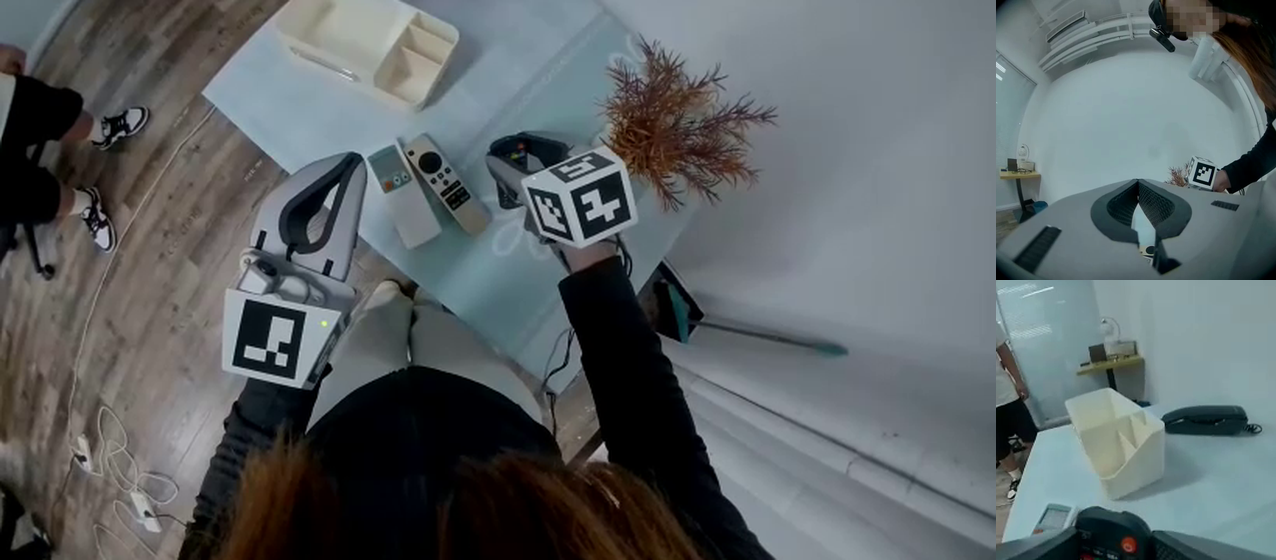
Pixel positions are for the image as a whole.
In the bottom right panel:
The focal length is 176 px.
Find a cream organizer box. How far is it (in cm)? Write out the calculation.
Position in the image: (1116, 439)
Opposite edges: (1085, 453), (1159, 418)
Apparent size = sqrt((1159 - 1085)^2 + (453 - 418)^2) = 82 px
Physical size: about 13.7 cm
Depth = focal length * physical size / apparent size = 176 * 13.7 / 82 = 29.4 cm
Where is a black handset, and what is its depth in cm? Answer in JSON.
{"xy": [1208, 420], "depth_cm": 36.2}
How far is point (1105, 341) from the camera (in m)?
1.601
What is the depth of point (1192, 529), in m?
0.219
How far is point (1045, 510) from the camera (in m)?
0.268
